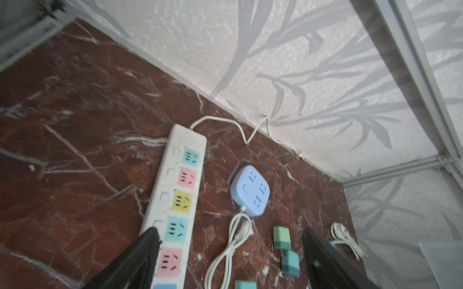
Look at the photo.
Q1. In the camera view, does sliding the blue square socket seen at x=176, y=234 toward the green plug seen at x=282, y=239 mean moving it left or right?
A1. Right.

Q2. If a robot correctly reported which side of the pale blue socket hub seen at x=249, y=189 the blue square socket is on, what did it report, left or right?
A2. Left.

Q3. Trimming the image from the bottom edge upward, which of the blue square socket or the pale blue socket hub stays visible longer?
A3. The pale blue socket hub.

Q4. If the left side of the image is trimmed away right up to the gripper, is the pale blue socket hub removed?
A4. No.

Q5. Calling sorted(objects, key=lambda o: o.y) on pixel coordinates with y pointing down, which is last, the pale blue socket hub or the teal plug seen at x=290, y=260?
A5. The teal plug.

